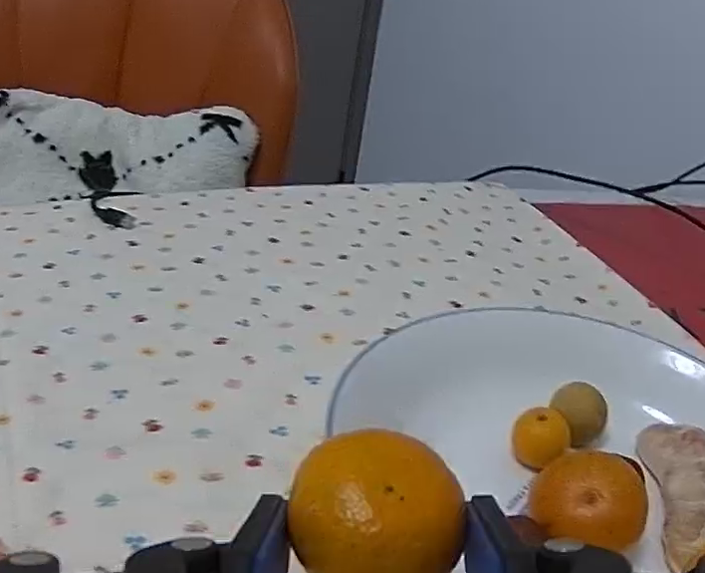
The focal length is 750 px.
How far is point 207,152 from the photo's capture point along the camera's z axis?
778 millimetres

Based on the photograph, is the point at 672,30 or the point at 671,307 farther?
the point at 672,30

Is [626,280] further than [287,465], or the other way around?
[626,280]

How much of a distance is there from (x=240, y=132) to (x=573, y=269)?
17.46 inches

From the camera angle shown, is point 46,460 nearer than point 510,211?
Yes

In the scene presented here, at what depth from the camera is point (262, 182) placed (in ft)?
2.713

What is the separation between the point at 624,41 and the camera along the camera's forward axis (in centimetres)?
106.3

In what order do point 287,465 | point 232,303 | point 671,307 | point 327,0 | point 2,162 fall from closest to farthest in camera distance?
point 287,465, point 232,303, point 671,307, point 2,162, point 327,0

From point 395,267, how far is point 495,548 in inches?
13.32

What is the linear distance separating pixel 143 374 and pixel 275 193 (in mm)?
240

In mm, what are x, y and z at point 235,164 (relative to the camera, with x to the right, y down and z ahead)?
(-127, -132, 793)

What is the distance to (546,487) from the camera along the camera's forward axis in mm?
240

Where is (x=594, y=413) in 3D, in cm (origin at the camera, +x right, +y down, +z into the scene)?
(10.1, 5.2, 29.6)

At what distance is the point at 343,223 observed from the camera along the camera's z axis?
49.8cm

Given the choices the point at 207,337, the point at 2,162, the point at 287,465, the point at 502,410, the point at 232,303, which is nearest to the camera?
the point at 287,465

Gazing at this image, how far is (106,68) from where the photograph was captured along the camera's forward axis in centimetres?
86.9

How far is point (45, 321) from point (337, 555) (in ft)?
0.871

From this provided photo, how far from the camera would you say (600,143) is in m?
1.137

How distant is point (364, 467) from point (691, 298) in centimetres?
41.9

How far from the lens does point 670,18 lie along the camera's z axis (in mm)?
973

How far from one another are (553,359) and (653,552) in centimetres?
10.5

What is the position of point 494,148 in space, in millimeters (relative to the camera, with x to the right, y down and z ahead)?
(271, -267, 1397)

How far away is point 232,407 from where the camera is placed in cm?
30.8
